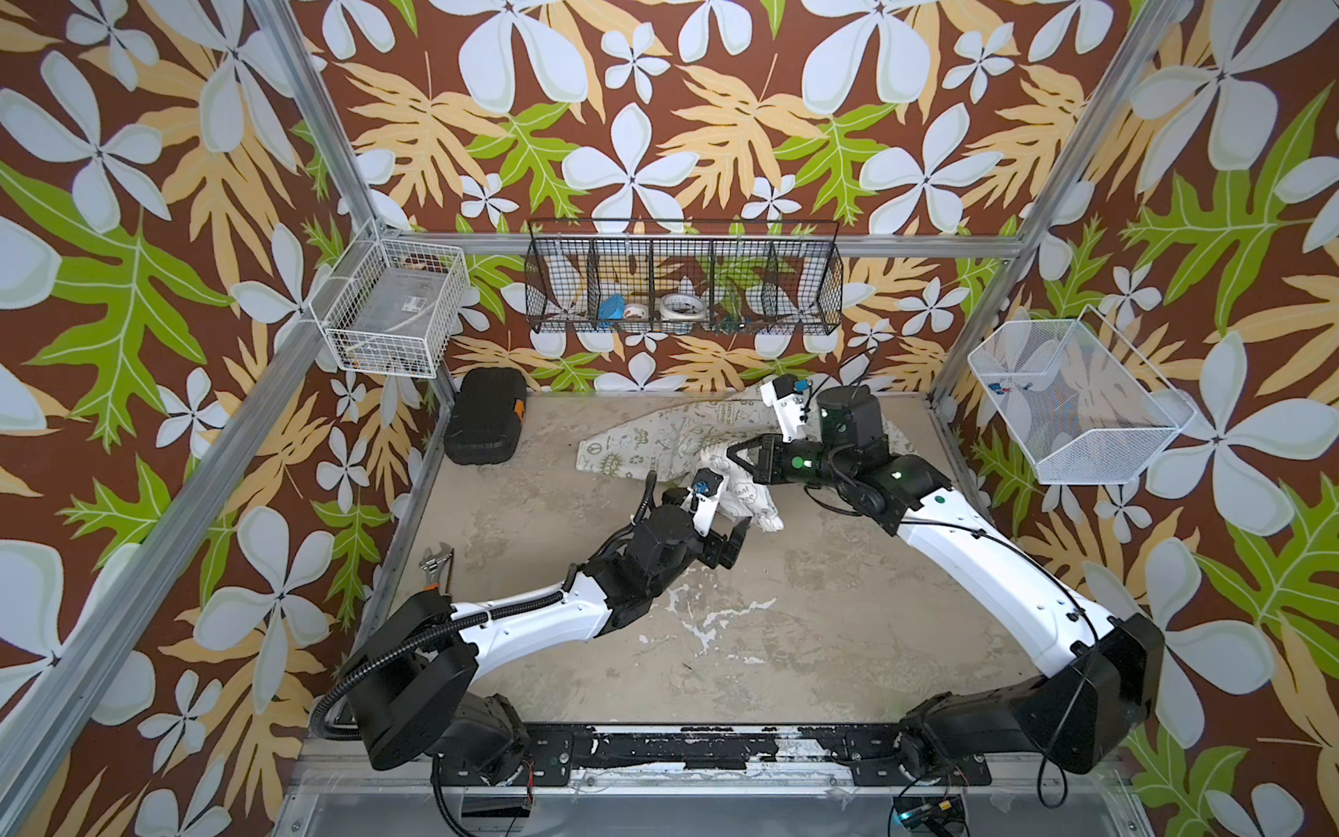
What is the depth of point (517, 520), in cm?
102.0
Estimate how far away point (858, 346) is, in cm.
116.4
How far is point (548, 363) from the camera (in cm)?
120.1
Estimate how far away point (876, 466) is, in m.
0.573
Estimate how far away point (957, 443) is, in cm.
120.3
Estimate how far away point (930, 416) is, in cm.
120.7
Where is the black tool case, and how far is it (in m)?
(488, 409), 1.124 m
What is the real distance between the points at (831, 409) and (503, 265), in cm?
73.6
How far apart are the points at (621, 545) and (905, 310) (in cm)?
83.8
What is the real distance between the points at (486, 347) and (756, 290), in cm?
61.3
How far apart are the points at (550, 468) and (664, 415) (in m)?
0.276
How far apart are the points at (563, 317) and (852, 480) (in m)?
0.760
